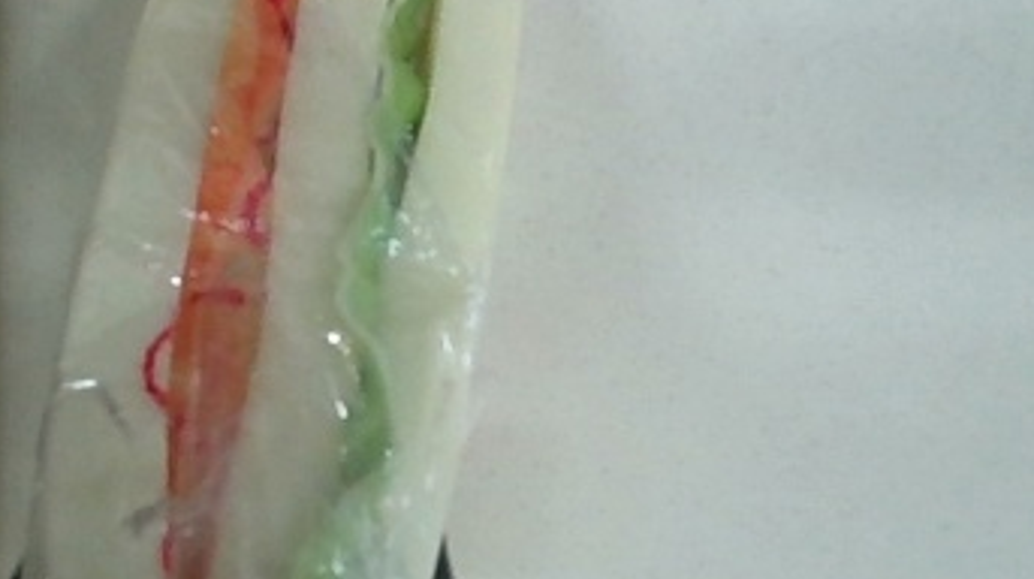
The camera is 18 centimeters above the work surface.
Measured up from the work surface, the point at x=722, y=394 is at 0 centimeters.
